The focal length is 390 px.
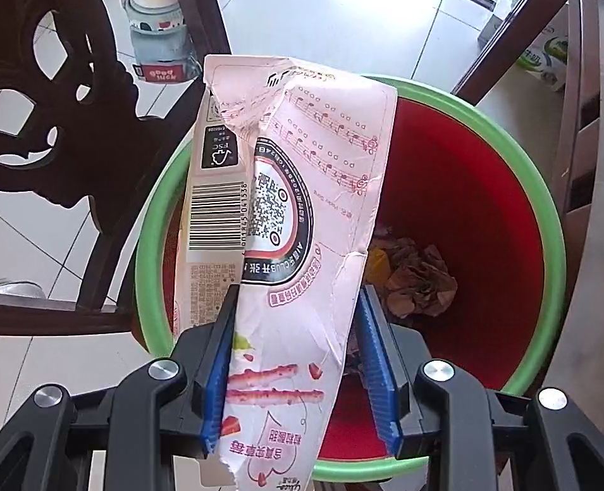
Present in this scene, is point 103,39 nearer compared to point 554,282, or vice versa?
point 554,282

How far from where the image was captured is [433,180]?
0.894 ft

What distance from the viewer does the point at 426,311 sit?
32.8 cm

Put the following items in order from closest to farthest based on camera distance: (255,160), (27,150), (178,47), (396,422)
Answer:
(396,422) → (255,160) → (27,150) → (178,47)

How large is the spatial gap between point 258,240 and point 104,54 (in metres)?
0.257

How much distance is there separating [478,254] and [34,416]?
292 mm

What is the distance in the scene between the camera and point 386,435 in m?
0.076

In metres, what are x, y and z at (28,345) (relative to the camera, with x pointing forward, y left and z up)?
(0.817, 0.713, -0.286)

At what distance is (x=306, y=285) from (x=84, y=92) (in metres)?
0.277

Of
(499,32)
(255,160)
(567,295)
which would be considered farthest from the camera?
(499,32)

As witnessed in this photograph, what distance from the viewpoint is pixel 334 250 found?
11.3 centimetres

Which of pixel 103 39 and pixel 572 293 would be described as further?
pixel 103 39

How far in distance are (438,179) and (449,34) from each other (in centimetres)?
100.2

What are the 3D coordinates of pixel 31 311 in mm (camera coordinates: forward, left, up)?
(268, 226, -62)

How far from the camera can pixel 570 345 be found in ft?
0.493

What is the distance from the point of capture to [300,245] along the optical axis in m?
0.105

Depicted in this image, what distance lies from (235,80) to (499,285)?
22.5cm

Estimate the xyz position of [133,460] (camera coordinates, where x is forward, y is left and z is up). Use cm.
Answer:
(5.5, 2.9, -3.8)

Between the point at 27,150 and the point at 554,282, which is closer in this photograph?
the point at 554,282

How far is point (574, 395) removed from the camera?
0.137m

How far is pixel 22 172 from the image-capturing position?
22.8 cm

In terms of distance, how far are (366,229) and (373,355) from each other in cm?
4.4

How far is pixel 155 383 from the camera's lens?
75 mm
